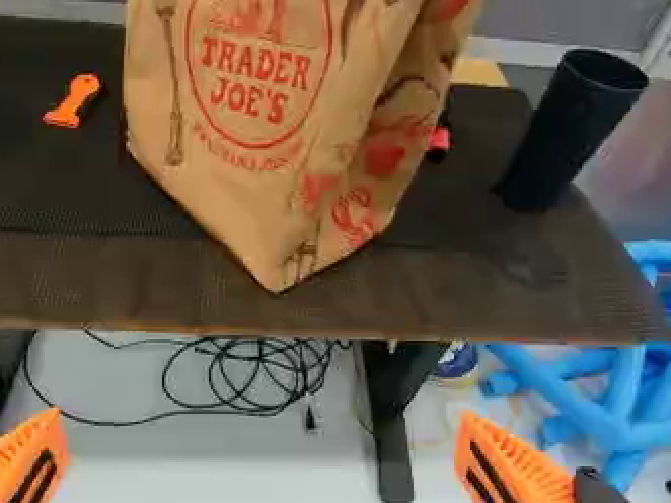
Query: Depth estimate for the black cup at pixel (574, 126), please. Give it in centimeters. Answer in a sentence.
Result: The distance from the camera to the black cup at pixel (574, 126) is 59.2 centimeters.
Query: Need the camera-distance difference: the surface at (209, 394) minus the surface at (25, 151). Give it in centimeters. Answer in a sentence.
Result: The front-to-back separation from the surface at (25, 151) back to the surface at (209, 394) is 50.7 centimeters.
Query: At what distance from the camera does the surface at (361, 364) appear, in centimeters? Tell me briefly.
Result: The surface at (361, 364) is at a depth of 123.3 centimeters.
Query: what is distance of the surface at (228, 92) to the camera
Give it in centimeters. Answer in a sentence.
Result: By my estimate, the surface at (228, 92) is 50.8 centimeters from the camera.
Query: Is the surface at (177, 177) or is the surface at (643, 487) the farther one from the camera? Answer in a sentence.
Result: Ranking the surface at (177, 177) and the surface at (643, 487) by depth, the farther comes out as the surface at (643, 487).
